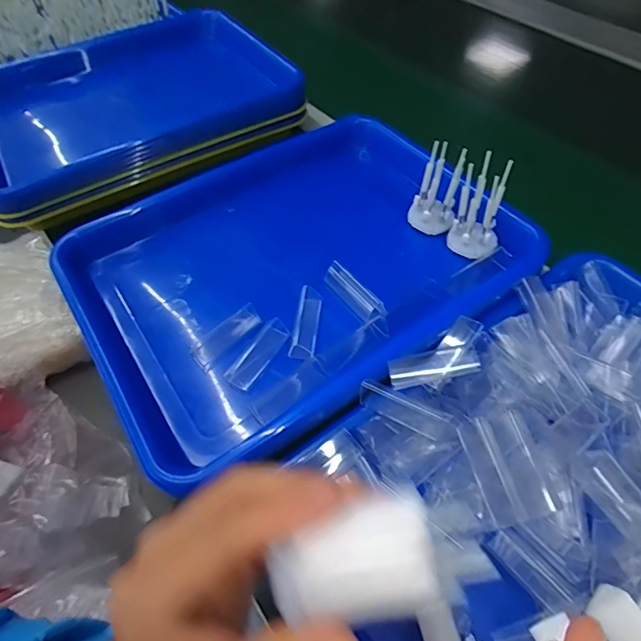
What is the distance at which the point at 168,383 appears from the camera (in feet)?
1.05

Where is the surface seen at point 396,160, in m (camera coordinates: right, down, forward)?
(0.080, -0.168, 0.472)

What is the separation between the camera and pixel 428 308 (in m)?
0.33

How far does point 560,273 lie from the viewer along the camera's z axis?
0.35 m

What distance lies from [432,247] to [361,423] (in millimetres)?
180

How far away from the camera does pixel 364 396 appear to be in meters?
0.29

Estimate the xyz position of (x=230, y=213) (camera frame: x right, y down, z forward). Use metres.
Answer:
(-0.085, -0.101, 0.425)

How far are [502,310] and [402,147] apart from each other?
22.7cm

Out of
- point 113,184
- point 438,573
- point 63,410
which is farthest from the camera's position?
point 63,410

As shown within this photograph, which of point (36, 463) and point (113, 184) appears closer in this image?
point (113, 184)

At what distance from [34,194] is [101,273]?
9.3 cm

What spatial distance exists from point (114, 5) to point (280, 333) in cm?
65.3

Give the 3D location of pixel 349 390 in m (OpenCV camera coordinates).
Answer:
(0.019, 0.046, 0.293)

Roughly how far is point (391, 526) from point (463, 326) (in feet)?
0.58

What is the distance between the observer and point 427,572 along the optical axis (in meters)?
0.15

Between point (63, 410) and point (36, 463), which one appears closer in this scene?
point (36, 463)

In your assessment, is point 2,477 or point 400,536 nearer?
point 400,536

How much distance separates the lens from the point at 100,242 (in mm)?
371

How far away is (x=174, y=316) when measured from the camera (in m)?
0.34

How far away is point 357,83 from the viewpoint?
1.60m

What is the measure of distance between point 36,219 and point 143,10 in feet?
1.59

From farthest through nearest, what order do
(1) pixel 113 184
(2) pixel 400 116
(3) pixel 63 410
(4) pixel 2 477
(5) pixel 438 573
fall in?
(2) pixel 400 116 → (3) pixel 63 410 → (4) pixel 2 477 → (1) pixel 113 184 → (5) pixel 438 573

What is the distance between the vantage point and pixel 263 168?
43.1 cm
